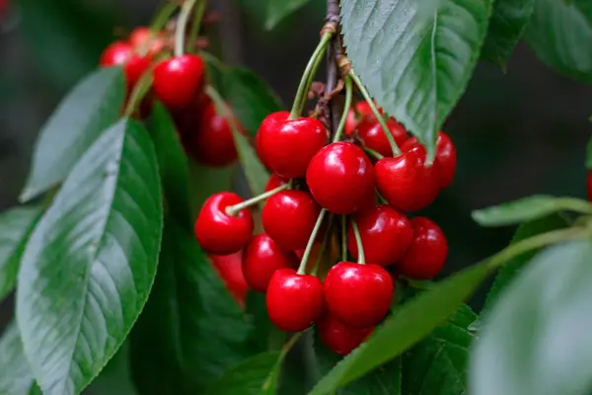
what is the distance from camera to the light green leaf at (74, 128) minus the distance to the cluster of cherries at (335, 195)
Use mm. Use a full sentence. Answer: The extra depth of the light green leaf at (74, 128) over the cluster of cherries at (335, 195) is 129 millimetres.
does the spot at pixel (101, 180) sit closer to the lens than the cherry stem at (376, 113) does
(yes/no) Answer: no
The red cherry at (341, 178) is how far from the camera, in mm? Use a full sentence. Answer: Along the camera's viewing axis, the red cherry at (341, 178) is 329 millimetres out.
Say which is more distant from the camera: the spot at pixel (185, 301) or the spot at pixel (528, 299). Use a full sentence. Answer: Of the spot at pixel (185, 301) and the spot at pixel (528, 299), the more distant from the viewpoint is the spot at pixel (185, 301).
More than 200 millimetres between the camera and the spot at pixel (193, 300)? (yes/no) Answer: yes
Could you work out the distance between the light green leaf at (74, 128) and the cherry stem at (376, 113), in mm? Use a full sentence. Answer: The 3D distance between the light green leaf at (74, 128) and the cherry stem at (376, 113) comes to 160 millimetres.
